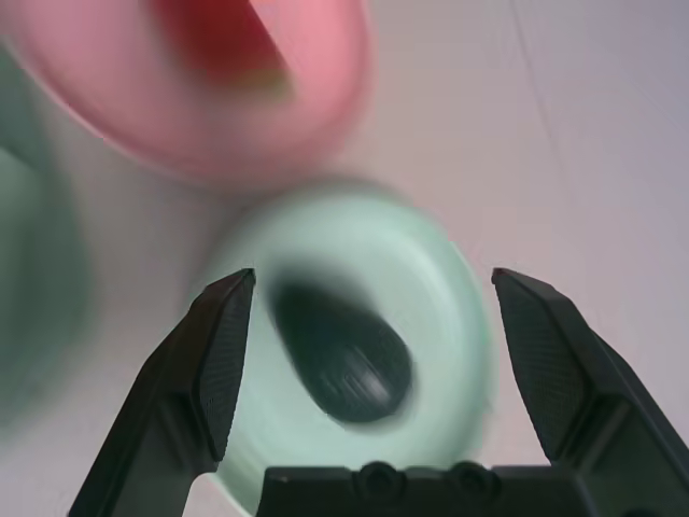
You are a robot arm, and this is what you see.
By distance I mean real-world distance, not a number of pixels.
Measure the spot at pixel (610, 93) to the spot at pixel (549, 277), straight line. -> Around 20.6 cm.
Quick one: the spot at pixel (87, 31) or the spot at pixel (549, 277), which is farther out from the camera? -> It would be the spot at pixel (549, 277).
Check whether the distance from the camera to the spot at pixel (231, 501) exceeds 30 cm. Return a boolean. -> False
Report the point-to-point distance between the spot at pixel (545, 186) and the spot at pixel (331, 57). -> About 19.8 cm, straight-line.
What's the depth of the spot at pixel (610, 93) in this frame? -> Depth: 39.1 cm.
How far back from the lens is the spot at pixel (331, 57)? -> Estimated at 25.9 cm.
